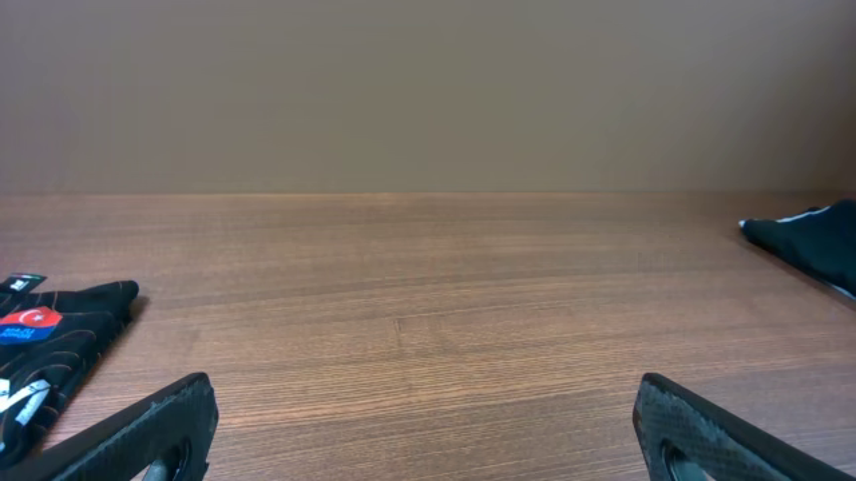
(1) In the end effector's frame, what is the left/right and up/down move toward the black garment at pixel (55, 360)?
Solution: left 251 mm, then down 126 mm
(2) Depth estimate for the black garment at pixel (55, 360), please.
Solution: 289 mm
